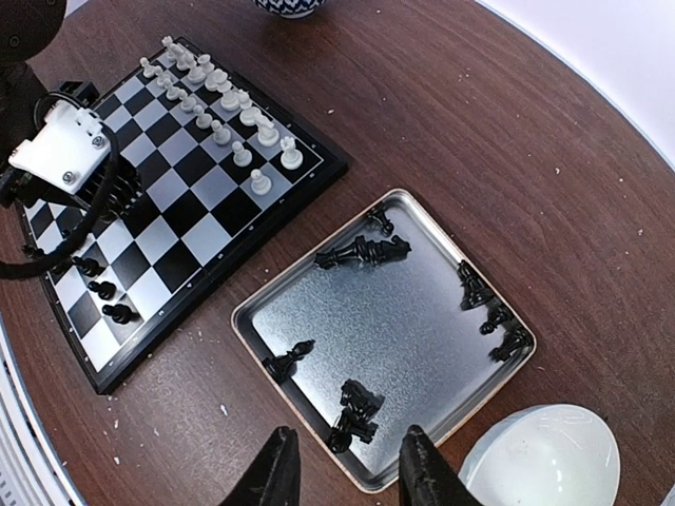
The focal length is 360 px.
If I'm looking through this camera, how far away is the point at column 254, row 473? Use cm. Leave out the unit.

6.7

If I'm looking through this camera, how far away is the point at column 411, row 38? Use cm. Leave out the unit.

35.4

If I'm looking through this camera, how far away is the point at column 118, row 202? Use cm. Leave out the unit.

16.7

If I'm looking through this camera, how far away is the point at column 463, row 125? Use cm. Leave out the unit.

31.3

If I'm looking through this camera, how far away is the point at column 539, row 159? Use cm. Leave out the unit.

30.1

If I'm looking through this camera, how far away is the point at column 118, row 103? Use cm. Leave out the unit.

31.7

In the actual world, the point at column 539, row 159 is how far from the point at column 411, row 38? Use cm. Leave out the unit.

19.7

